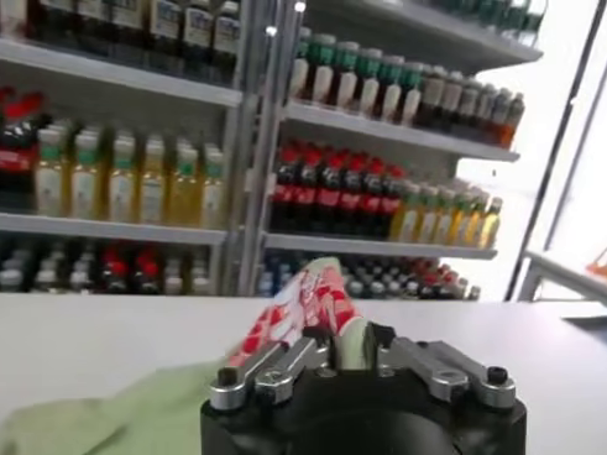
Depth-wise, of the spot at [137, 375] and the spot at [597, 289], the nearer is the spot at [137, 375].
In this image, the depth of the spot at [109, 262] is roughly 41.8 in.
The depth of the spot at [176, 22] is 38.6 in.
From the lens, the spot at [412, 158] is about 65.6 in away.
Measured point to point, the spot at [412, 158] and the spot at [386, 172] are 17.6 in apart.
From the lens, the spot at [386, 172] is about 50.2 in away.
From where the picture was taken, the spot at [103, 434] is about 12.8 in away.
